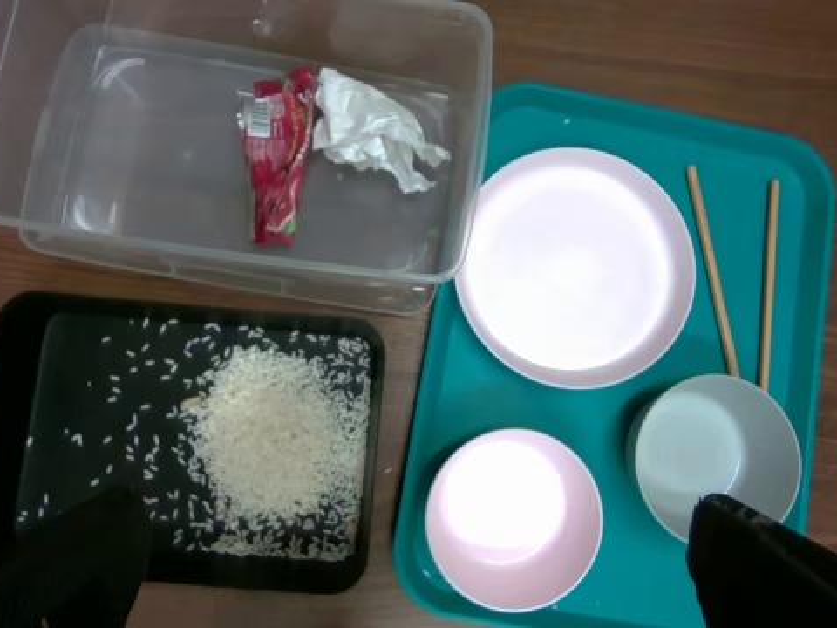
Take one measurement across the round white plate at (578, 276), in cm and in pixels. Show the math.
Real span ≈ 18.4 cm
Edges: (547, 382), (612, 155)
Span in pixels = √((612 - 547)² + (382 - 155)²) = 236 px
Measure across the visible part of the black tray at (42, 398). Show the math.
Real span ≈ 20.0 cm
Edges: (160, 579), (183, 306)
Span in pixels = √((183 - 160)² + (579 - 306)²) = 274 px
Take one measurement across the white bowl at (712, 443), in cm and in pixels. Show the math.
Real span ≈ 11.5 cm
Edges: (632, 472), (796, 436)
Span in pixels = √((796 - 632)² + (472 - 436)²) = 168 px
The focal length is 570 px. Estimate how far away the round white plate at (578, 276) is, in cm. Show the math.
Distance = focal length × real span / span in pixels = 570 × 18.4 / 236 = 44.4 cm
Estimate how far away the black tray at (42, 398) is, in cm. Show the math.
Distance = focal length × real span / span in pixels = 570 × 20.0 / 274 = 41.6 cm
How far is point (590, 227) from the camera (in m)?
0.452
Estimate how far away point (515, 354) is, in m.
0.436
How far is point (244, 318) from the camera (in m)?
0.434
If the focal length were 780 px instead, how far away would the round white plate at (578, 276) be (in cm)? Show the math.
Distance = focal length × real span / span in pixels = 780 × 18.4 / 236 = 60.8 cm
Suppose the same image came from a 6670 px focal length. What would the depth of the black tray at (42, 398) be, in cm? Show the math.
Distance = focal length × real span / span in pixels = 6670 × 20.0 / 274 = 486.9 cm
